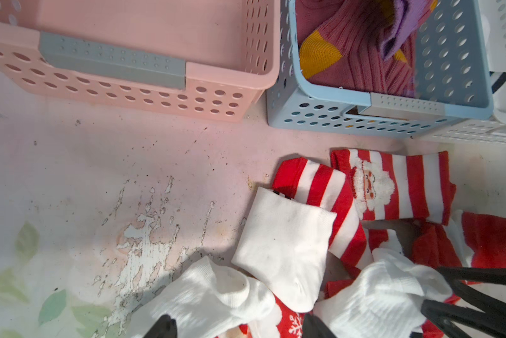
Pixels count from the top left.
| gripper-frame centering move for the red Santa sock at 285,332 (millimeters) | right by 41, then down by 101 |
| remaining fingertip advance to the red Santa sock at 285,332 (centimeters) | 5.6 |
